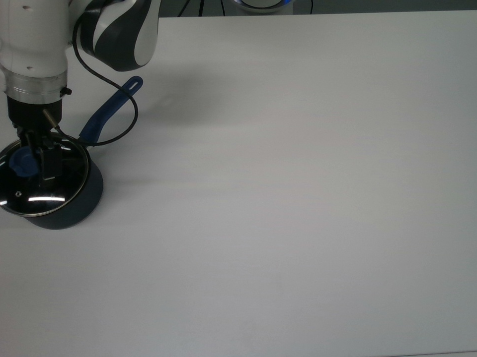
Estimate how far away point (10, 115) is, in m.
0.67
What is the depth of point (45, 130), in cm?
69.3
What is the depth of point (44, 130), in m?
0.69
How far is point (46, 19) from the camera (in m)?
0.58
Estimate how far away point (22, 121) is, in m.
0.67
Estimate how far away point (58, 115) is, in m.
0.70
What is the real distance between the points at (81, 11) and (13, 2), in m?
0.10
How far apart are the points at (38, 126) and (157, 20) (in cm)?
24.5
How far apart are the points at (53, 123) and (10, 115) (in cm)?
5.8
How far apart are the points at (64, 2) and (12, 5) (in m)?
0.06
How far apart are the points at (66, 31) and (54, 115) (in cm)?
14.0
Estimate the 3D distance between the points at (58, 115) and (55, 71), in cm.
9.2
